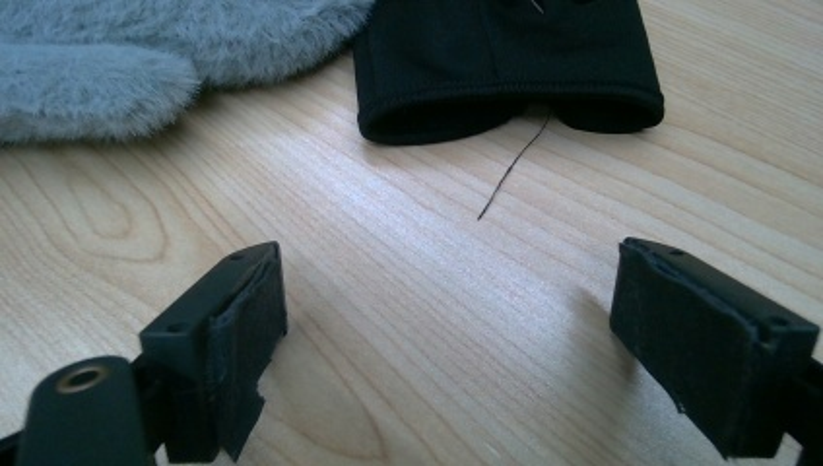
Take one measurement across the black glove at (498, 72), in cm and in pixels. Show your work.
Real size ~ 8.9 cm
Endpoints: (356, 72), (655, 72)
Apparent size = 655 - 356 = 299 px
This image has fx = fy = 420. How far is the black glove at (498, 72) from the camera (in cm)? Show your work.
Depth = focal length * real size / apparent size = 420 * 8.9 / 299 = 12.5 cm
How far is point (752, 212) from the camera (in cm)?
11.8
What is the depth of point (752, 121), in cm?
13.5
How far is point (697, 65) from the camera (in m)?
0.15
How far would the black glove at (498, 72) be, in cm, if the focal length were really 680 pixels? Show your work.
Depth = focal length * real size / apparent size = 680 * 8.9 / 299 = 20.2 cm
